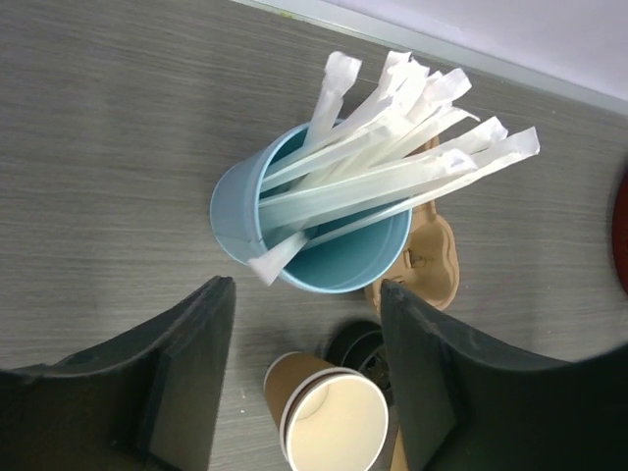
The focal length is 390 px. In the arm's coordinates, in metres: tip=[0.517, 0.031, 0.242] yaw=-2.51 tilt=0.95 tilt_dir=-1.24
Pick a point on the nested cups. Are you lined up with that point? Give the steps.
Nested cups: at (329, 417)
Going straight down, the gripper lands at: (273, 276)
Offset right in the image ~ 0.070 m
Offset up in the image ~ -0.116 m
Image right, in the arm's axes = (cos(yaw), sin(yaw)) = (cos(-2.51), sin(-2.51)) = (-0.807, -0.590)
Image up, in the arm's axes = (-sin(yaw), cos(yaw)) = (0.590, -0.807)
Move = offset right * image right + offset up * image up = 0.070 * (-0.807, -0.590) + (-0.116) * (0.590, -0.807) = (-0.125, 0.052) m
Target = tip + move = (0.517, 0.031) + (-0.125, 0.052) = (0.392, 0.083) m
Length of the move = sqrt((-0.125)**2 + 0.052**2) = 0.135 m
Lined up (within 0.02 m)? 0.135 >= 0.02, so no
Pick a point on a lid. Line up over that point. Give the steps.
Lid: at (355, 345)
Going straight down, the gripper lands at: (273, 276)
Offset right in the image ~ 0.133 m
Offset up in the image ~ -0.085 m
Image right, in the arm's axes = (cos(yaw), sin(yaw)) = (cos(-2.51), sin(-2.51)) = (-0.807, -0.590)
Image up, in the arm's axes = (-sin(yaw), cos(yaw)) = (0.590, -0.807)
Move = offset right * image right + offset up * image up = 0.133 * (-0.807, -0.590) + (-0.085) * (0.590, -0.807) = (-0.157, -0.010) m
Target = tip + move = (0.517, 0.031) + (-0.157, -0.010) = (0.360, 0.021) m
Length of the move = sqrt((-0.157)**2 + (-0.010)**2) = 0.157 m
Lined up before moving (within 0.02 m)? 0.157 >= 0.02, so no
